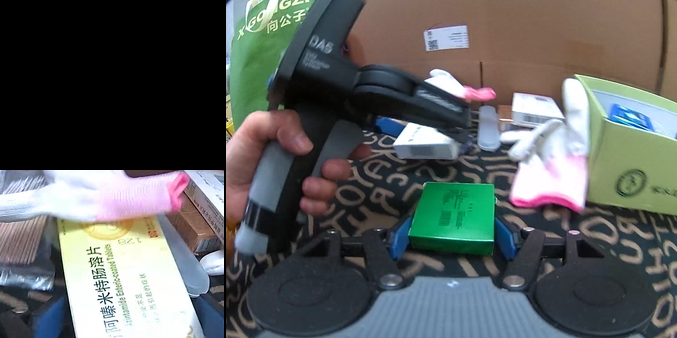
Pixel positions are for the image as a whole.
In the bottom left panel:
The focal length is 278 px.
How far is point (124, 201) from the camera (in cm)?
16.9
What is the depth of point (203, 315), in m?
0.129
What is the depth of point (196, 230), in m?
0.226
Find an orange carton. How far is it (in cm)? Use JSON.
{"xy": [192, 229], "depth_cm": 22.8}
